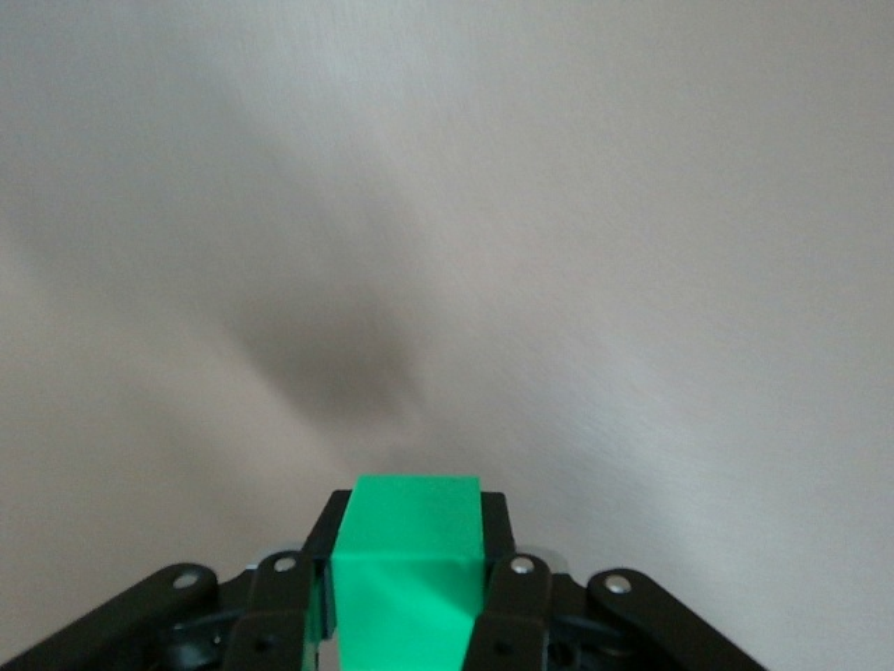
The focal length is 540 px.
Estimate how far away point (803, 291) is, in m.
0.201
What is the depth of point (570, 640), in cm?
10.6
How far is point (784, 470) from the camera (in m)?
0.215
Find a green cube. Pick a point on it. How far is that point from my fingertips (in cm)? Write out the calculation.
Where the fingertips would meet: at (417, 546), depth ≈ 16.4 cm
Green cube: at (409, 571), depth ≈ 11.5 cm
Ahead = object depth − fingertip depth = 11.5 − 16.4 = -4.9 cm
Right of the fingertips ≈ 0.2 cm
Down from the fingertips ≈ -1.4 cm
Total distance = √(ahead² + right² + down²) = √((-4.9)² + 0.2² + (-1.4)²) = 5.1 cm
